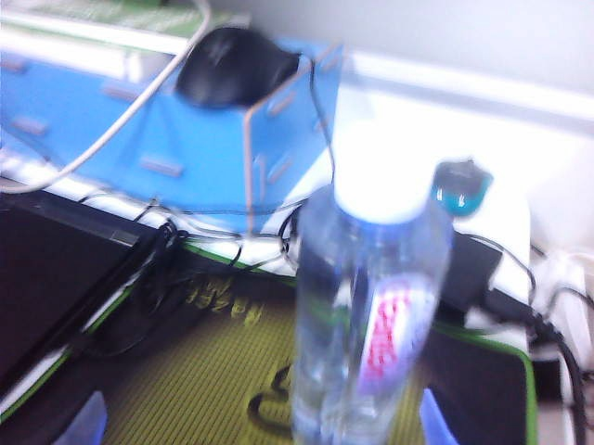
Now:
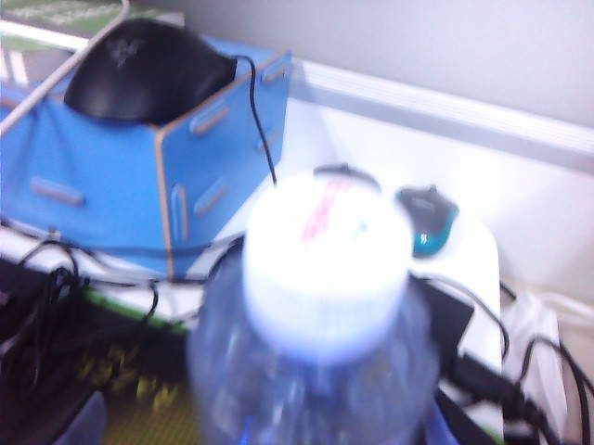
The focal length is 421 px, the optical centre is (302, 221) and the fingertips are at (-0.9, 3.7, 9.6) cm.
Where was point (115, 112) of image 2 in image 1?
[212, 100]
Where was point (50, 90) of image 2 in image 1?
[161, 84]
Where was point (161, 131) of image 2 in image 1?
[249, 112]
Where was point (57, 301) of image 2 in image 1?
[166, 248]
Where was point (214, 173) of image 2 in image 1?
[282, 148]
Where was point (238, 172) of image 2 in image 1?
[299, 148]
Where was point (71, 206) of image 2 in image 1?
[171, 177]
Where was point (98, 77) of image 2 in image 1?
[200, 73]
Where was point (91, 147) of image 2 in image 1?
[190, 129]
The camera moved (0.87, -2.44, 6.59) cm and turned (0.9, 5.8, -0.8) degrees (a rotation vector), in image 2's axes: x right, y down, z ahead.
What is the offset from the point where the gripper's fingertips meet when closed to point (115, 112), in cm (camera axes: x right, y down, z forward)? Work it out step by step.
In image 1: (212, 100)
Lens distortion: small
With the camera's turn undone = (212, 100) rotated by (-0.9, -5.8, 0.8) degrees = (169, 102)
Parallax in x = 169 - 115 = 54 px
Pixels from centre = 169 - 302 = -133 px
Depth = (focal length * move right - pixels from centre * move ahead) / parallax = (421 * 0.87 - (-133) * 6.59) / 54 = (366.27 - (-876.47)) / 54 = 1242.74 / 54 = 23.0 cm
Right of the camera = (x - centre x) * depth / focal length = (115 - 302) * 23.0 / 421 = -10.2 cm
Down from the camera = (y - centre y) * depth / focal length = (112 - 221) * 23.0 / 421 = -6.0 cm
Offset = (right, down, depth) - fingertips = (-10.2, -6.0, 23.0) - (-0.9, 3.7, 9.6) = (-9.3, -9.7, 13.4) cm
Between the fingers? no
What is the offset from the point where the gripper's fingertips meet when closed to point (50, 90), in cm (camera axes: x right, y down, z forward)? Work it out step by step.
In image 1: (161, 84)
Lens distortion: small
With the camera's turn undone = (161, 84) rotated by (-0.9, -5.8, 0.8) degrees = (115, 84)
Parallax in x = 115 - 50 = 65 px
Pixels from centre = 115 - 302 = -187 px
Depth = (focal length * move right - pixels from centre * move ahead) / parallax = (421 * 0.87 - (-187) * 6.59) / 65 = (366.27 - (-1232.33)) / 65 = 1598.6 / 65 = 24.6 cm
Right of the camera = (x - centre x) * depth / focal length = (50 - 302) * 24.6 / 421 = -14.7 cm
Down from the camera = (y - centre y) * depth / focal length = (90 - 221) * 24.6 / 421 = -7.7 cm
Offset = (right, down, depth) - fingertips = (-14.7, -7.7, 24.6) - (-0.9, 3.7, 9.6) = (-13.8, -11.4, 15.0) cm
Between the fingers? no
